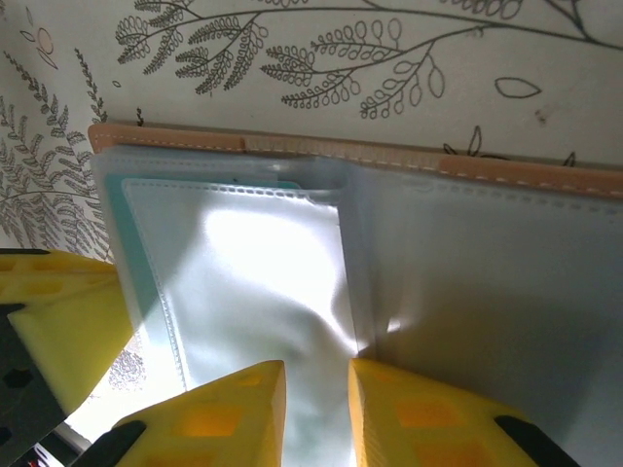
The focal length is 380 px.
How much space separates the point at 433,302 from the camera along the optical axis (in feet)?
0.255

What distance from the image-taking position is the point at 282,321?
10.0 cm

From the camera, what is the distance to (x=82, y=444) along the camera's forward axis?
0.272m

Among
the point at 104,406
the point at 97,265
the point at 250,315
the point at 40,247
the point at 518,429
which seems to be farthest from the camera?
the point at 104,406

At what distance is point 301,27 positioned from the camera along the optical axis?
0.241ft

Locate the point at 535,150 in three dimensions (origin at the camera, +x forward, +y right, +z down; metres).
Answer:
(0.061, 0.036, -0.013)

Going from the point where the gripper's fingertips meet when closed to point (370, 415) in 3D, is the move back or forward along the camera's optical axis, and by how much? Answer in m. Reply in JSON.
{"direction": "back", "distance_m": 0.027}

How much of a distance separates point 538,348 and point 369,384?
0.033 meters

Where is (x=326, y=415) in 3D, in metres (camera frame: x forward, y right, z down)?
(0.108, 0.003, 0.052)

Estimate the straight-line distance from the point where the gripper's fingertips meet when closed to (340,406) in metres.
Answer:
0.017

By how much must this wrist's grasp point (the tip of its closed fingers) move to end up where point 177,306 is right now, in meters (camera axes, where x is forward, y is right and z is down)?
(0.025, -0.044, -0.013)

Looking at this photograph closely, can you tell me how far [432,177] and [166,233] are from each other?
7.4cm

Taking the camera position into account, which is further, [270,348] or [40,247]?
[40,247]

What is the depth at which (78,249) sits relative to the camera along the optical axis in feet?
0.515

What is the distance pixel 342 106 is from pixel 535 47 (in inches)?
1.32

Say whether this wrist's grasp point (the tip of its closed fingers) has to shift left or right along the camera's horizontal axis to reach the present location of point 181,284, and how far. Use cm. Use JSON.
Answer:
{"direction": "left", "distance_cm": 4.1}

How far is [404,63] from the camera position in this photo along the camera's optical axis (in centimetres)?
6.6

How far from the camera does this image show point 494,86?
0.061 metres

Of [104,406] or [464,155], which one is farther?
[104,406]

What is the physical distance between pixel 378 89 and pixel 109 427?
252 mm

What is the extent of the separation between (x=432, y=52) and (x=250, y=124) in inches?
1.69

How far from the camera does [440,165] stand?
0.223ft

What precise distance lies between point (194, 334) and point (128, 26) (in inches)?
3.52

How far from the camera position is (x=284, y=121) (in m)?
0.083

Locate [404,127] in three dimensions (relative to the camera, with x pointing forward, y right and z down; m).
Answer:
(0.070, 0.017, -0.020)

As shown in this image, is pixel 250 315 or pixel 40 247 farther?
pixel 40 247

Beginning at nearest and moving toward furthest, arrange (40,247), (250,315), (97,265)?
(250,315) → (97,265) → (40,247)
